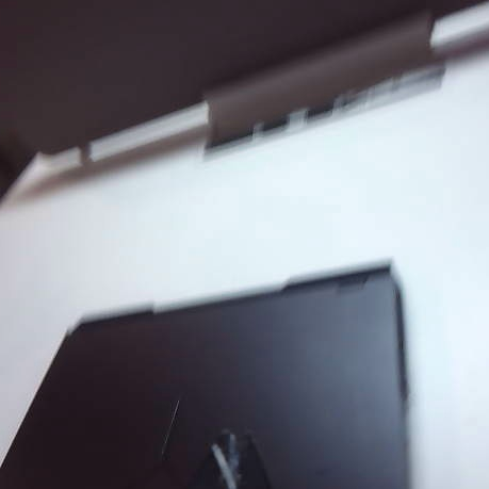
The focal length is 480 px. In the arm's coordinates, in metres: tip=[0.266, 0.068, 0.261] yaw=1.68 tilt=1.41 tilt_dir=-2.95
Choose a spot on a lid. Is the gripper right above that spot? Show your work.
Lid: at (273, 354)
Going straight down, the gripper lands: below the picture
Offset right in the picture ≈ -0.109 m
Offset up in the picture ≈ 0.188 m
Picture right, in the arm's axes = (cos(yaw), sin(yaw)) = (cos(1.68), sin(1.68)) = (-0.109, 0.994)
Picture up, in the arm's axes = (-sin(yaw), cos(yaw)) = (-0.994, -0.109)
Move = offset right · picture right + offset up · picture up = -0.109 · (-0.109, 0.994) + 0.188 · (-0.994, -0.109) = (-0.175, -0.129) m
Target = tip + move = (0.266, 0.068) + (-0.175, -0.129) = (0.091, -0.061) m
Distance to move = √((-0.175)² + (-0.129)²) = 0.217 m
Lined up (within 0.02 m)? 0.217 ≥ 0.02, so no
